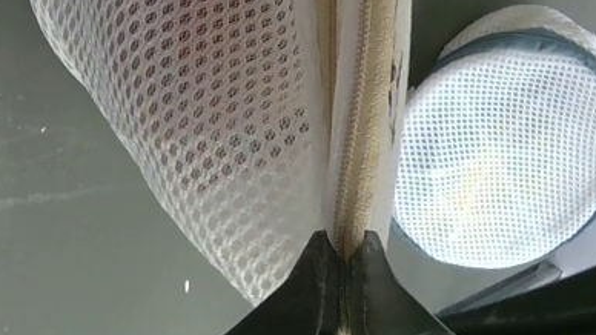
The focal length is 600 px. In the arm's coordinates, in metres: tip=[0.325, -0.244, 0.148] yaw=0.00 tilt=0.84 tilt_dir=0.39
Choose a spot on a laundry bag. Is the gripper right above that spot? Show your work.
Laundry bag: at (178, 13)
Where the gripper would land: (278, 201)
Gap right in the picture ≈ 0.003 m
Gap up in the picture ≈ 0.043 m
Picture right, in the arm's axes = (cos(yaw), sin(yaw)) = (cos(0.00), sin(0.00)) = (1.000, 0.000)
Picture up, in the arm's axes = (-sin(yaw), cos(yaw)) = (0.000, 1.000)
Move = gap right × picture right + gap up × picture up = 0.003 × (1.000, 0.000) + 0.043 × (0.000, 1.000) = (0.003, 0.043) m
Goal = tip + move = (0.325, -0.244) + (0.003, 0.043) = (0.328, -0.201) m
Distance to move = √(0.003² + 0.043²) = 0.043 m
Lined up (within 0.02 m)? 0.043 ≥ 0.02, so no
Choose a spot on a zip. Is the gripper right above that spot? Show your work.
Zip: at (360, 59)
Where the gripper would land: (278, 201)
Gap right in the picture ≈ 0.007 m
Gap up in the picture ≈ 0.047 m
Picture right, in the arm's axes = (cos(yaw), sin(yaw)) = (cos(0.00), sin(0.00)) = (1.000, 0.000)
Picture up, in the arm's axes = (-sin(yaw), cos(yaw)) = (0.000, 1.000)
Move = gap right × picture right + gap up × picture up = 0.007 × (1.000, 0.000) + 0.047 × (0.000, 1.000) = (0.007, 0.047) m
Goal = tip + move = (0.325, -0.244) + (0.007, 0.047) = (0.332, -0.197) m
Distance to move = √(0.007² + 0.047²) = 0.048 m
Lined up (within 0.02 m)? 0.048 ≥ 0.02, so no
